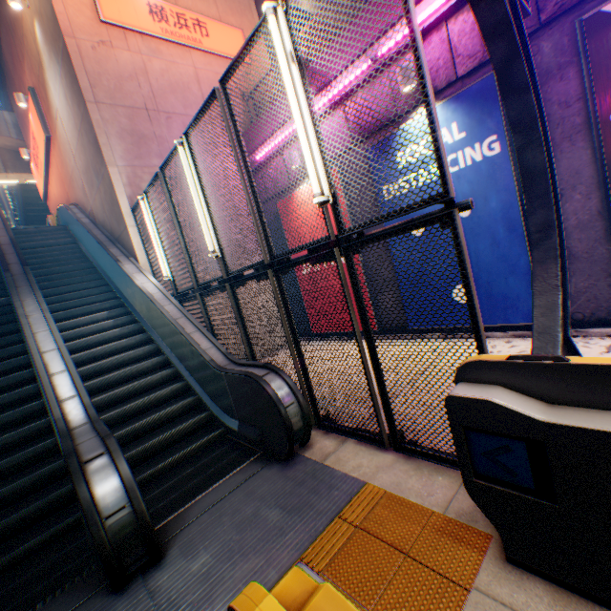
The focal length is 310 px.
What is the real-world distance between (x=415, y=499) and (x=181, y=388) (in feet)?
14.5

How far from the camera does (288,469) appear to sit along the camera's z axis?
3.76 meters

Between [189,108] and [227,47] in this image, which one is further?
[227,47]

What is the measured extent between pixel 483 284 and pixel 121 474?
6332 millimetres

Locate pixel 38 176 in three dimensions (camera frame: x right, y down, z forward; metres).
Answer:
(-12.92, -6.27, 14.80)

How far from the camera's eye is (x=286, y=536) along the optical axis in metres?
2.80

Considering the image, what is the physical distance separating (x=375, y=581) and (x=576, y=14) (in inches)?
284

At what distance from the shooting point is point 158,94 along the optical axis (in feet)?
27.6

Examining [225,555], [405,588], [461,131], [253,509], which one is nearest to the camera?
[405,588]

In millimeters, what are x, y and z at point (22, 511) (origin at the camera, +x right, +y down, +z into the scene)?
(-3435, 2496, 3707)

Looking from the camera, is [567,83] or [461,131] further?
[461,131]

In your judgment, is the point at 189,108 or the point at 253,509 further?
the point at 189,108

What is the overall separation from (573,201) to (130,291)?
8.75 metres

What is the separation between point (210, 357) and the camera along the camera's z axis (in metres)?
4.96

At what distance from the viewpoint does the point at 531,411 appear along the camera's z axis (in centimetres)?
177

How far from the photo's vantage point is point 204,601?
2.40 meters

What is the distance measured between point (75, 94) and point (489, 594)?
11523 millimetres

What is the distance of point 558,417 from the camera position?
169 cm

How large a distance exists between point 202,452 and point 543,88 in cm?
772

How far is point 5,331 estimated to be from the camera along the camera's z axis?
20.5ft

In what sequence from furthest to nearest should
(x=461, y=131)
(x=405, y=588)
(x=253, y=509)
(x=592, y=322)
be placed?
(x=461, y=131) → (x=592, y=322) → (x=253, y=509) → (x=405, y=588)

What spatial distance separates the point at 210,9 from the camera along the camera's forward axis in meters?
9.74

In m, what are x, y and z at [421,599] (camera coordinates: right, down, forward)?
(0.76, 1.94, 2.01)
